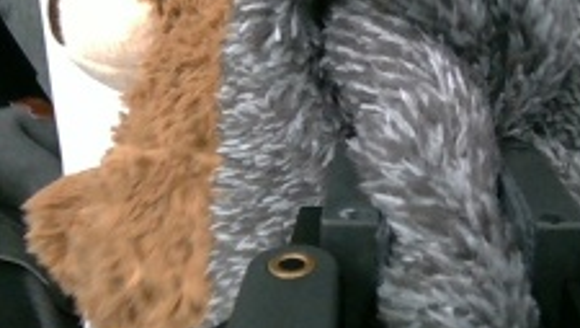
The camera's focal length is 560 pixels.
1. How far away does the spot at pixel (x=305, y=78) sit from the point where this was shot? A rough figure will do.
9 cm from the camera.
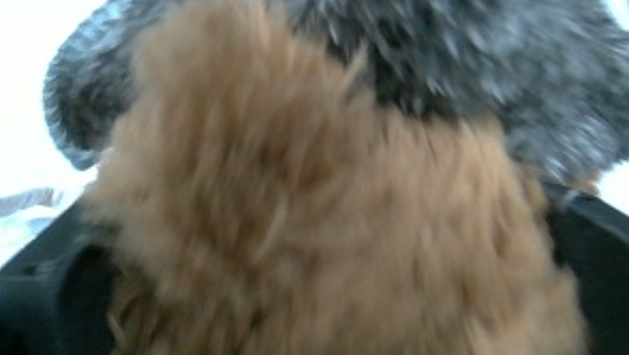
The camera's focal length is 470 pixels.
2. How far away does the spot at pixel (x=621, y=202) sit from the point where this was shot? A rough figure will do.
21 cm from the camera.
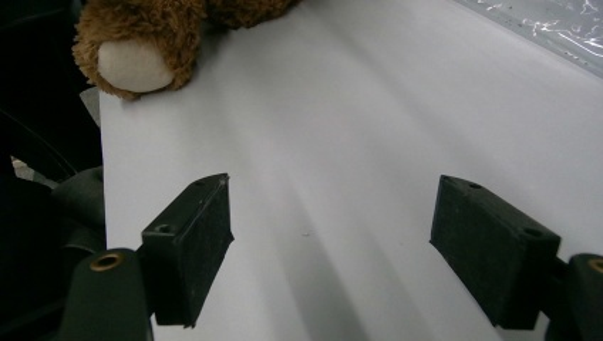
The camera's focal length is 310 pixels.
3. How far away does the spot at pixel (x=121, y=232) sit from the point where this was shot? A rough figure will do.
17 cm from the camera.
